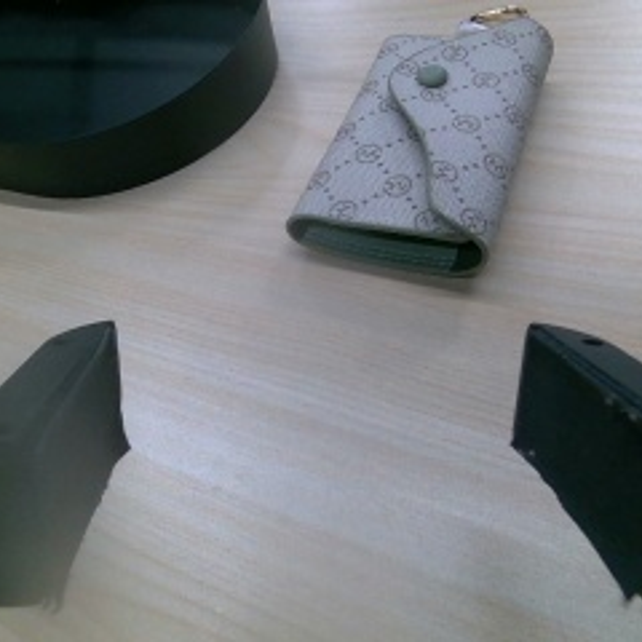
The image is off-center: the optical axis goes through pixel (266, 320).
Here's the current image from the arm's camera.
Estimate the offset from the camera to the grey patterned key pouch in inches, expressed along x right, y down, z forward.
Answer:
(1.6, -1.3, 6.9)
